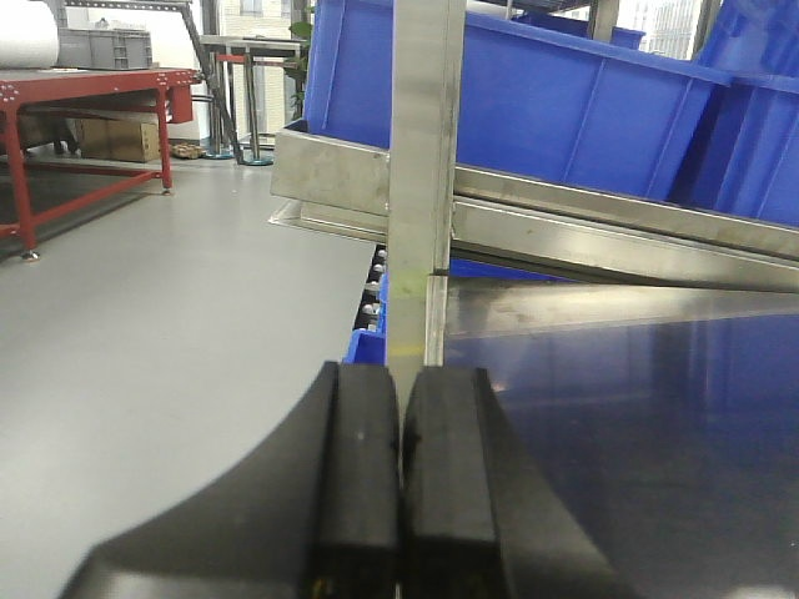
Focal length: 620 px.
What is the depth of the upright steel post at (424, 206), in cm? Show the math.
True size ~ 6.1 cm
Opposite edges: (389, 205), (451, 208)
Size in pixels = sqrt((451 - 389)**2 + (208 - 205)**2) = 62 px
Distance from the camera = focal length * true size / size in pixels = 620 * 6.1 / 62 = 61.0 cm
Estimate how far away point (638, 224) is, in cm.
63.5
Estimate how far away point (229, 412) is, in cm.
173.3
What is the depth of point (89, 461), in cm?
152.0
